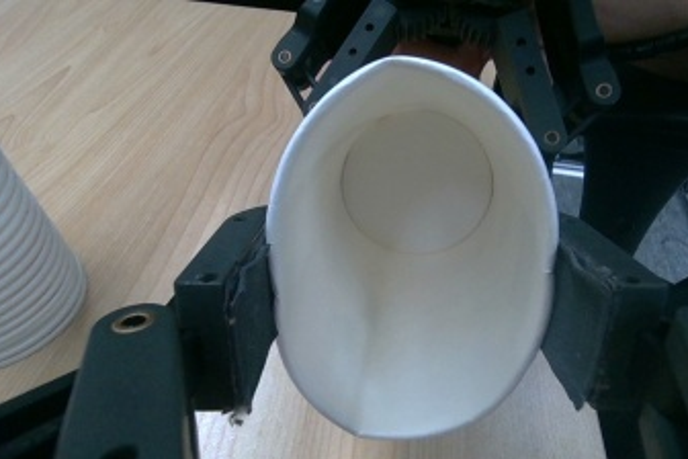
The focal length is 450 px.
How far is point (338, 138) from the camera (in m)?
0.114
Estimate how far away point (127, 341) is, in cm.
6.9
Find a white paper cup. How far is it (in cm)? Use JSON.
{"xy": [412, 210], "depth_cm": 15.2}
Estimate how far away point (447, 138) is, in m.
0.135
